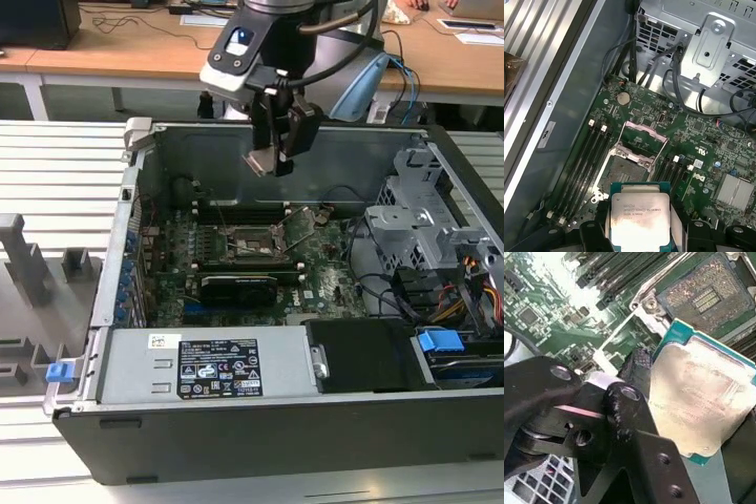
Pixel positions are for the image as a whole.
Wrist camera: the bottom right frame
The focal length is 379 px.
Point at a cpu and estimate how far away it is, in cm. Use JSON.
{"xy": [702, 389], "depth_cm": 14.2}
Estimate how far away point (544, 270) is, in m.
0.279
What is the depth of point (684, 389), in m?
0.142
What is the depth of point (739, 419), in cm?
14.9
